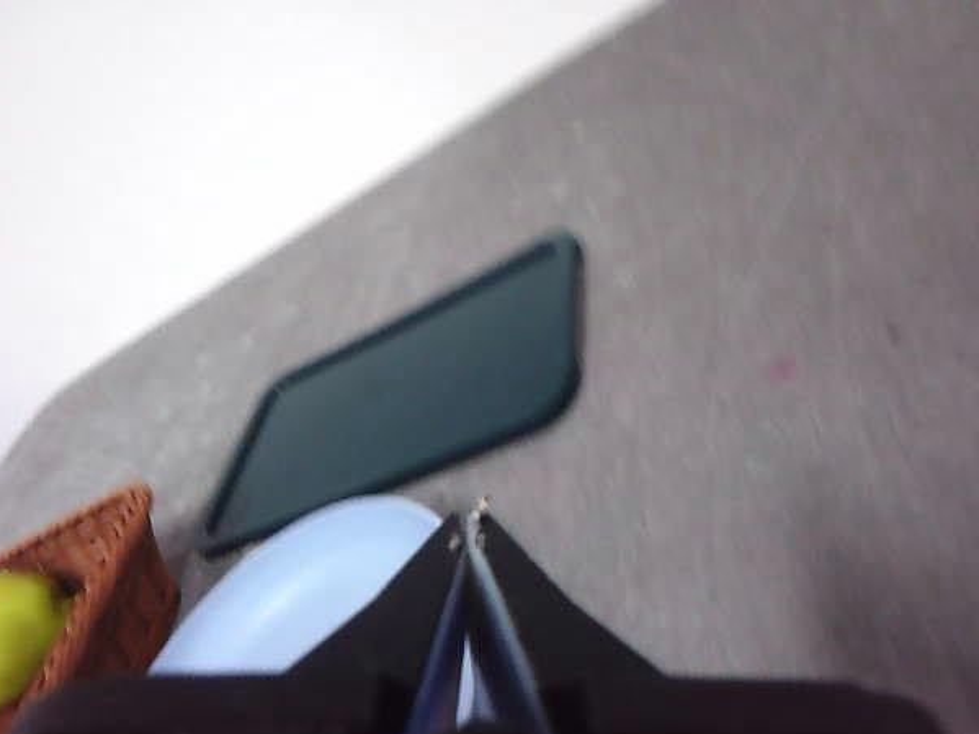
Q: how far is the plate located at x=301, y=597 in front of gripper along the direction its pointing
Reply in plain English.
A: The remaining forward travel before the fingers are even with the plate located at x=301, y=597 is 193 millimeters.
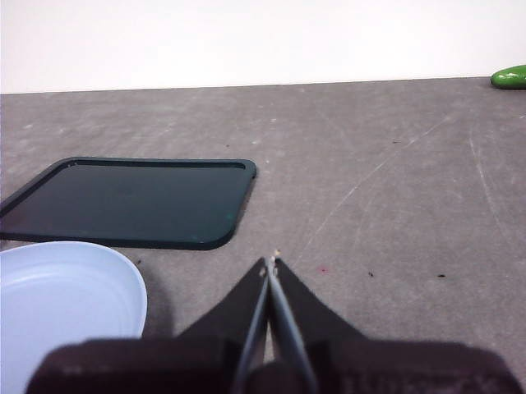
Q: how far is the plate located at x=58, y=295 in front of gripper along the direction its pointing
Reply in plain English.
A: The remaining forward travel before the fingers are even with the plate located at x=58, y=295 is 148 millimeters.
